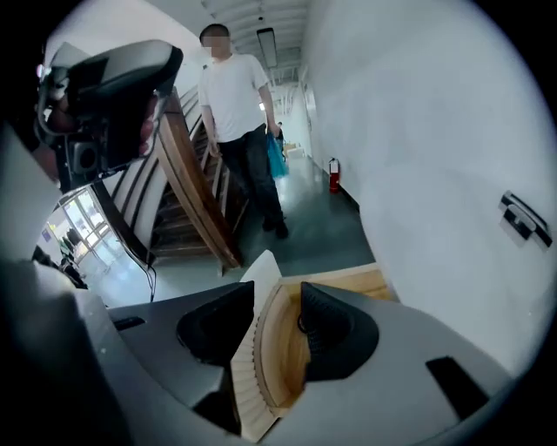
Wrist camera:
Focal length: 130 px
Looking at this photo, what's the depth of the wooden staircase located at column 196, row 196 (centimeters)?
71.2 cm
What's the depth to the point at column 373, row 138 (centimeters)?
78.0 cm
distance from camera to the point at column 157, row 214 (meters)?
1.594 m
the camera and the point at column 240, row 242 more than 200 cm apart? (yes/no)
No
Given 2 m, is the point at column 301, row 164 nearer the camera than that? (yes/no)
No
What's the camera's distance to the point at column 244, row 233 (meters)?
1.527 m
